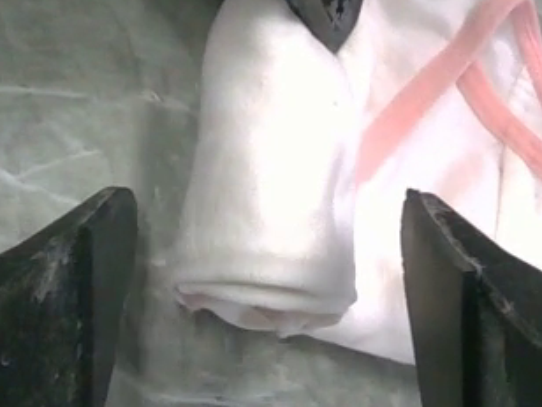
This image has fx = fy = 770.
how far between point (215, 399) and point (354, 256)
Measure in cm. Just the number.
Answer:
4.6
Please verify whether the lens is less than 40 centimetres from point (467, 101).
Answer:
yes
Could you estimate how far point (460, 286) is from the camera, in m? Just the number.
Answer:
0.098
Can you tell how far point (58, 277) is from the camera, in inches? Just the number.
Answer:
4.3
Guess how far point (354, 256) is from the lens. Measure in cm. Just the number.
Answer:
18.7
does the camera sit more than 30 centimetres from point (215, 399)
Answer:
no
